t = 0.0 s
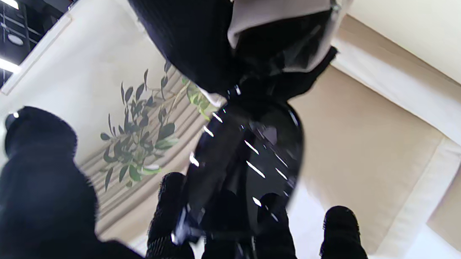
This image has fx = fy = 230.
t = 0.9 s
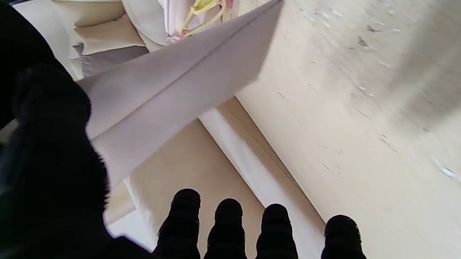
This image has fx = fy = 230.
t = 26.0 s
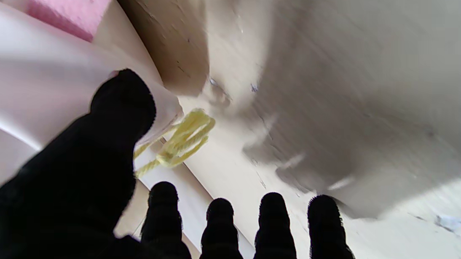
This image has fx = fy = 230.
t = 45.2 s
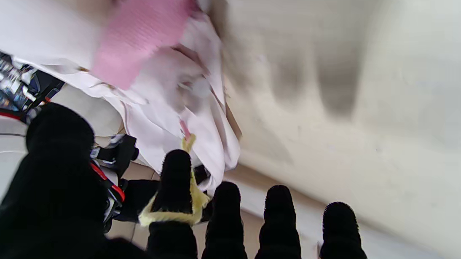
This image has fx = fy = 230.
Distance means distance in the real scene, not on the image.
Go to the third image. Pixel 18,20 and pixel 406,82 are 166 mm apart.
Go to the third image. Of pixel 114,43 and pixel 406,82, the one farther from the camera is pixel 114,43.
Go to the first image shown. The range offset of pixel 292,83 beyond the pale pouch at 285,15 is 39 mm.
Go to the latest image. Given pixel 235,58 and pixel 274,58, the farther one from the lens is pixel 235,58.
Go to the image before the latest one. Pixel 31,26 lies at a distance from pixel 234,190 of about 253 mm.
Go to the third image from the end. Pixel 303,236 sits 408 mm from the camera.
